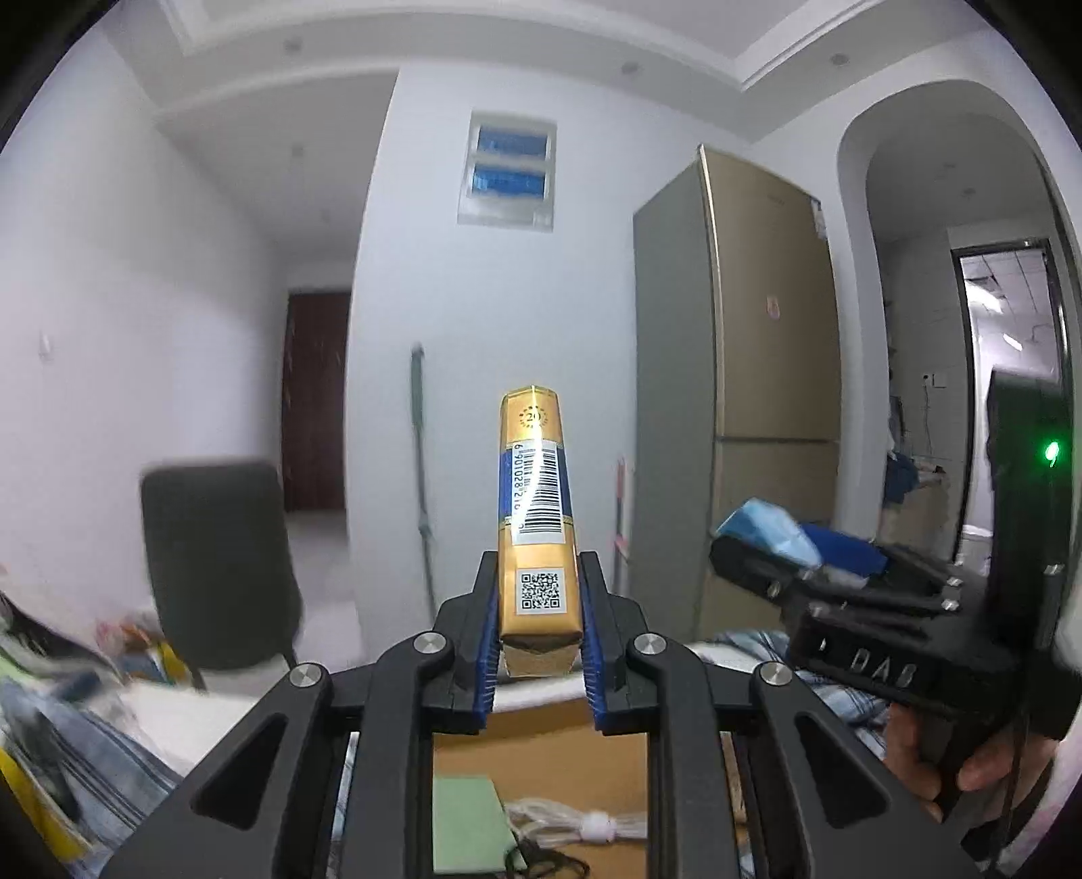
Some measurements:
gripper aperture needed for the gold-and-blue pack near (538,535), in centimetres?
Approx. 2.0 cm
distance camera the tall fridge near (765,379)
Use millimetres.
Approx. 955 mm
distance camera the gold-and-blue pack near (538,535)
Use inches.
Approx. 4.3 in
